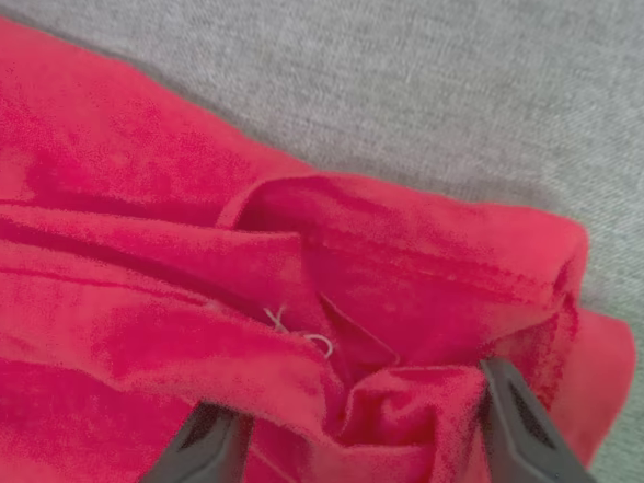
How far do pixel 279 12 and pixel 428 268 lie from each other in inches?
2.72

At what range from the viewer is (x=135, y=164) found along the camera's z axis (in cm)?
12.0

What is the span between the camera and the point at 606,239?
0.12m

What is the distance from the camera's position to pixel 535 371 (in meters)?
0.10

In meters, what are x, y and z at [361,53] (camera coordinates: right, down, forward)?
(0.009, -0.042, 0.126)

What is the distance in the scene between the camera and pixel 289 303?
0.11 meters

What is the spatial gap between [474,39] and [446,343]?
2.70 inches

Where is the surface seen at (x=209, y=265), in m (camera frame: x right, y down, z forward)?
(-0.022, 0.005, 0.110)

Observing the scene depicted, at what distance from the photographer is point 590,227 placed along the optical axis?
0.12m

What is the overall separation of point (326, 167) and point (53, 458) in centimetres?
9.1

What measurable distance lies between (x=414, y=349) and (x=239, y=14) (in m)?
0.09

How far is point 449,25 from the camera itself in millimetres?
125

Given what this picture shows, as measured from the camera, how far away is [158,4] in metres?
0.13

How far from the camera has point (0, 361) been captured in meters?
0.13

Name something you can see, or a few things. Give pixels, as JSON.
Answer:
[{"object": "crumpled hem", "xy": [399, 414]}]

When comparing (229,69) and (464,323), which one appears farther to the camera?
(229,69)
